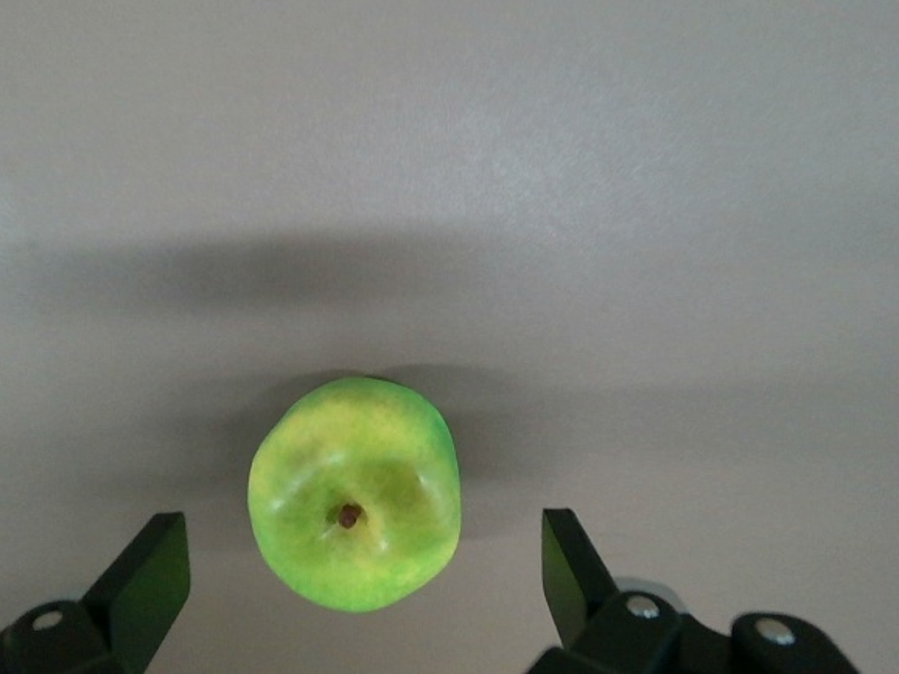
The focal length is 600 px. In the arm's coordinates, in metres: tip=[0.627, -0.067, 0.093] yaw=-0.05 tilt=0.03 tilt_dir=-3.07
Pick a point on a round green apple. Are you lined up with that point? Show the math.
Round green apple: pixel (355, 478)
Going straight down, the gripper lands at: (374, 470)
Gap right in the image: about -0.006 m
Gap up in the image: about -0.003 m
Image right, in the arm's axes = (cos(yaw), sin(yaw)) = (cos(-0.05), sin(-0.05)) = (0.999, -0.050)
Image up, in the arm's axes = (-sin(yaw), cos(yaw)) = (0.050, 0.999)
Move = gap right * image right + gap up * image up = -0.006 * (0.999, -0.050) + (-0.003) * (0.050, 0.999) = (-0.006, -0.003) m
New position = tip + move = (0.627, -0.067) + (-0.006, -0.003) = (0.621, -0.070) m
Length of the move = sqrt((-0.006)^2 + (-0.003)^2) = 0.007 m
Lined up (within 0.02 m)? 0.007 < 0.02, so yes
